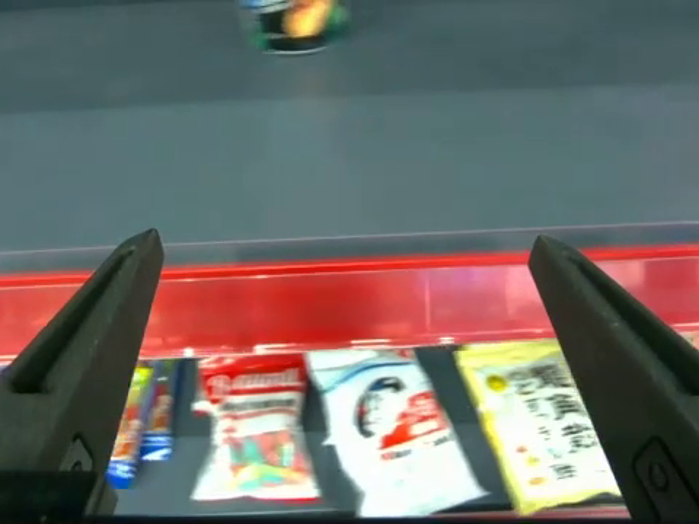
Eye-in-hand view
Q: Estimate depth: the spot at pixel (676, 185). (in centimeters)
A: About 19.2 centimeters.
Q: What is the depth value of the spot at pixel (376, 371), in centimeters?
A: About 45.1 centimeters.
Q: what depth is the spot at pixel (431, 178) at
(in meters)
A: About 0.194 meters.
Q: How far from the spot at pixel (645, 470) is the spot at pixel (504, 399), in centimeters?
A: About 42.5 centimeters.
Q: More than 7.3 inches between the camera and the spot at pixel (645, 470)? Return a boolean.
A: False
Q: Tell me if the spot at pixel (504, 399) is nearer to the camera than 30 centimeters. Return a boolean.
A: False
